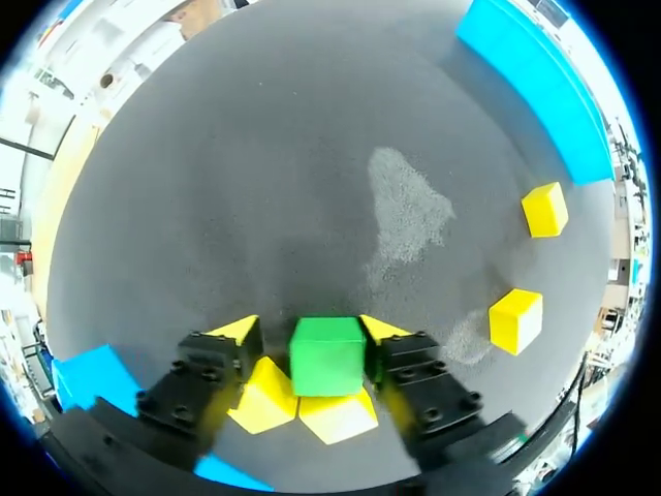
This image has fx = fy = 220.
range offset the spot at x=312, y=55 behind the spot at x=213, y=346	4.6 cm
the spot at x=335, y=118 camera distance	11.0 cm
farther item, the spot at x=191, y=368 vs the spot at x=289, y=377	the spot at x=289, y=377
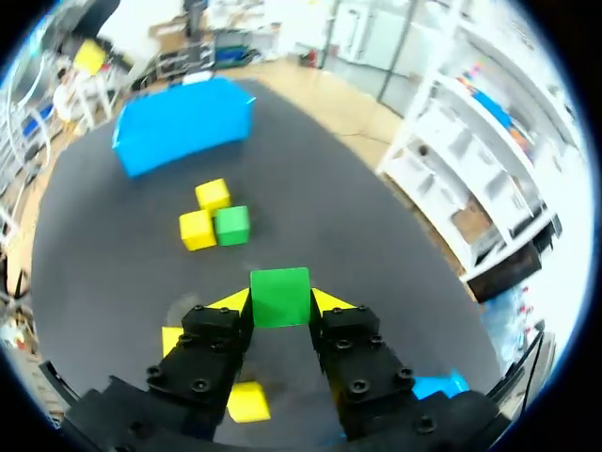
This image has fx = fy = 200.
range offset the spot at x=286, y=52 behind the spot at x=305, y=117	275.7 cm
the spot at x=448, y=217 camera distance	105.6 cm
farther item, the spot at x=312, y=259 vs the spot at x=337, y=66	the spot at x=337, y=66
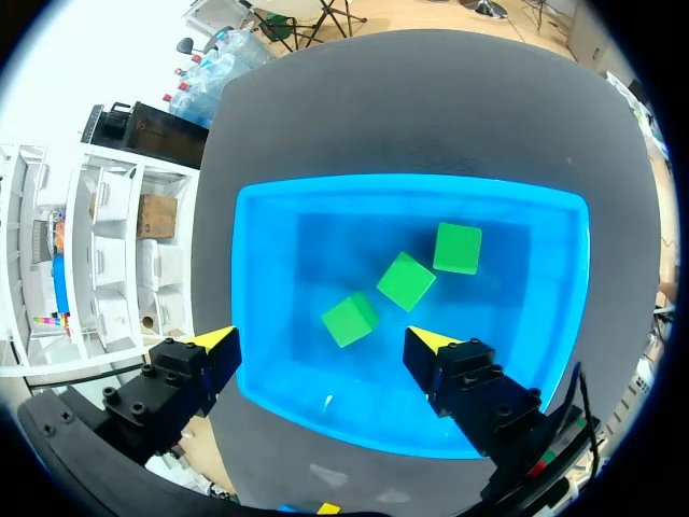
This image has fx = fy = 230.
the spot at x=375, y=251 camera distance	18.3 cm
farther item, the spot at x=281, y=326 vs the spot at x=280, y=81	the spot at x=280, y=81
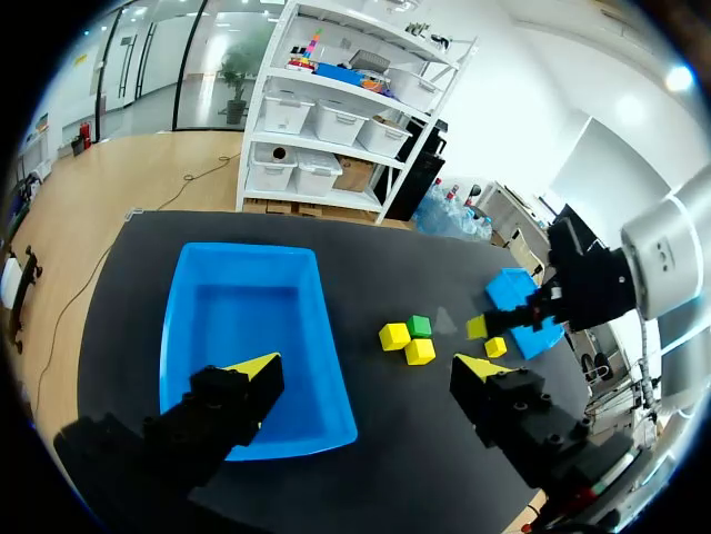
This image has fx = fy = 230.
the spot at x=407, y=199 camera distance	188.3 cm
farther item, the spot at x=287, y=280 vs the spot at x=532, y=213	the spot at x=532, y=213
